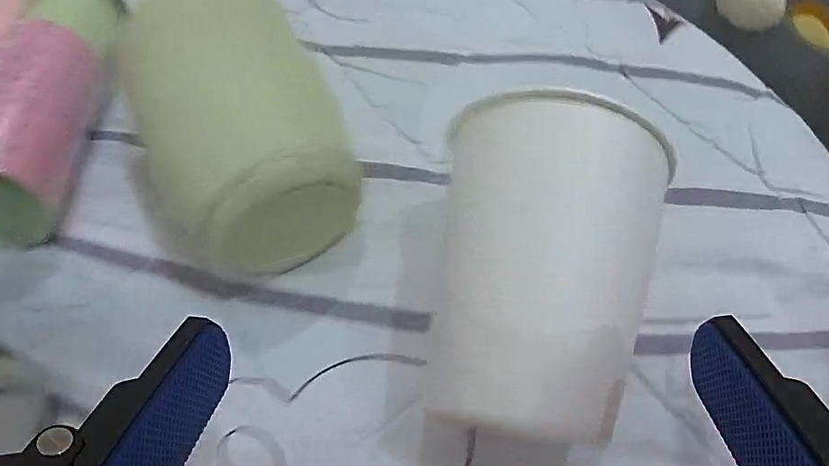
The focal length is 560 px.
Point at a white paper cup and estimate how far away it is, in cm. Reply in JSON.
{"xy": [546, 262], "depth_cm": 13.4}
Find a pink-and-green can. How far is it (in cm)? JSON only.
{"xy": [25, 118], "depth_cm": 18.5}
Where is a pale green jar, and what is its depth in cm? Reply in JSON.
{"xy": [238, 127], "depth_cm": 16.4}
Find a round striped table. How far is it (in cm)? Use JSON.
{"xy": [767, 199], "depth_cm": 20.2}
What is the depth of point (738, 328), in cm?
9.7
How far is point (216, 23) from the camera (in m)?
0.183
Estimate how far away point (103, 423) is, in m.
0.066
